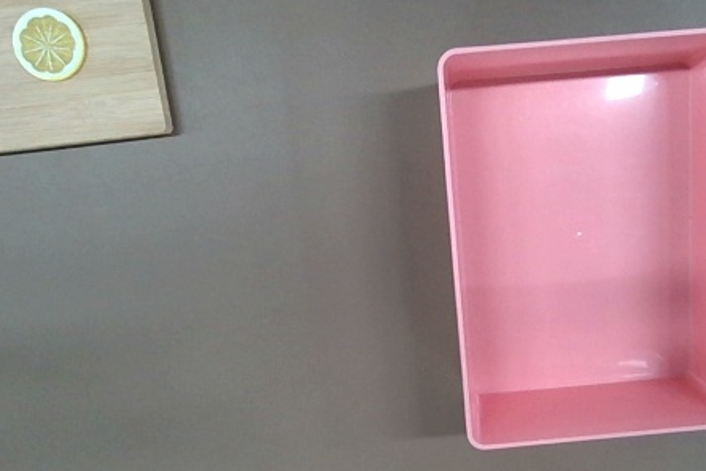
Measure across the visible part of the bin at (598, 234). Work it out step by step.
Actual size ~ 32.3 cm
Edges: (596, 38), (627, 435)
Apparent size = sqrt((627 - 596)**2 + (435 - 38)**2) = 398 px
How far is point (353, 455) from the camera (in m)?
0.63
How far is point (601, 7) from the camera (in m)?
0.54
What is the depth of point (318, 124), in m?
0.56
